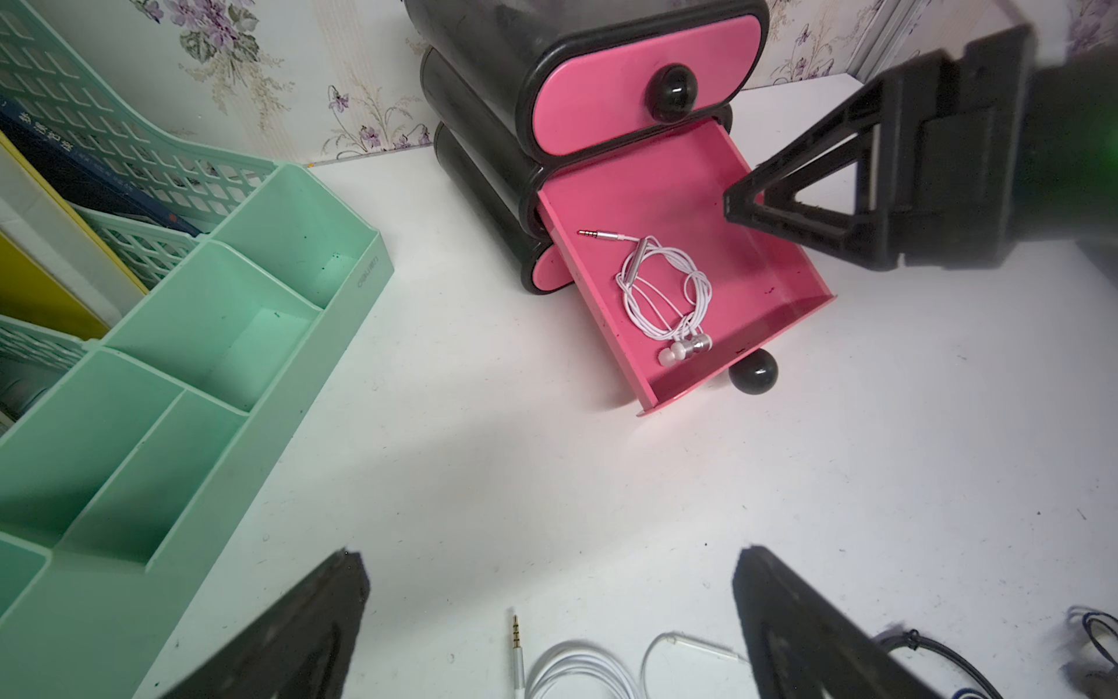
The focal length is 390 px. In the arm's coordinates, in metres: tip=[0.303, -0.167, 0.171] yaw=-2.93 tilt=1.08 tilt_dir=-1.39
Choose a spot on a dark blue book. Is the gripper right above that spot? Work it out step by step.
Dark blue book: at (106, 197)
Where the gripper would land: (536, 609)
Offset right in the picture ~ -0.322 m
Offset up in the picture ~ 0.236 m
Picture right, in the arm's axes = (cos(yaw), sin(yaw)) = (cos(-2.93), sin(-2.93)) = (-0.978, -0.210)
Picture up, in the arm's axes = (-sin(yaw), cos(yaw)) = (0.210, -0.978)
Move = offset right * picture right + offset up * picture up = -0.322 * (-0.978, -0.210) + 0.236 * (0.210, -0.978) = (0.364, -0.163) m
New position = tip + move = (0.303, -0.167) + (0.364, -0.163) = (0.667, -0.330) m
Length of the move = sqrt(0.364**2 + (-0.163)**2) = 0.399 m
Lined up (within 0.02 m)? 0.399 >= 0.02, so no
